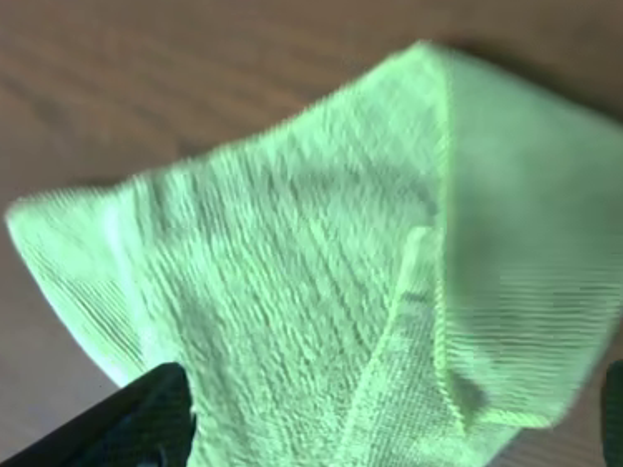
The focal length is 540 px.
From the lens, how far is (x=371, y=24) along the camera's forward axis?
21.8cm

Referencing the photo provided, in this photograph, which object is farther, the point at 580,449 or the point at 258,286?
the point at 258,286

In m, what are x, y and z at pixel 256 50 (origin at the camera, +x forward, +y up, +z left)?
(0.235, 0.079, 0.023)

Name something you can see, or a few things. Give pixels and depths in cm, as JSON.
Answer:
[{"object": "cloth", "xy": [359, 256], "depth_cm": 21.3}]

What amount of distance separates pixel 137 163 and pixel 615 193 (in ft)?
0.657

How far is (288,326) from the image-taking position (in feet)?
0.723

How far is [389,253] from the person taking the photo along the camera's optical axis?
0.681 feet

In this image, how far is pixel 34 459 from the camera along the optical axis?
2.81 inches

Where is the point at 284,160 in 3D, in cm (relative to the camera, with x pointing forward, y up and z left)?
(22.7, 3.1, 1.0)

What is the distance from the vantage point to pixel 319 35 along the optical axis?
0.225 m

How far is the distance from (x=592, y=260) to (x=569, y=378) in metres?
0.041

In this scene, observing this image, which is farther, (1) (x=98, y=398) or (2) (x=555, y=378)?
(1) (x=98, y=398)

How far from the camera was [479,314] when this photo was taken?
18.5 cm

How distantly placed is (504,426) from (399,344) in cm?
4.6

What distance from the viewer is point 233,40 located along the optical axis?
0.240 m

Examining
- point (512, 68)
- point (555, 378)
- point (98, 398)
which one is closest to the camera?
point (555, 378)

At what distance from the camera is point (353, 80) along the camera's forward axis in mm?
219

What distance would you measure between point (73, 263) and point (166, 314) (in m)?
0.054
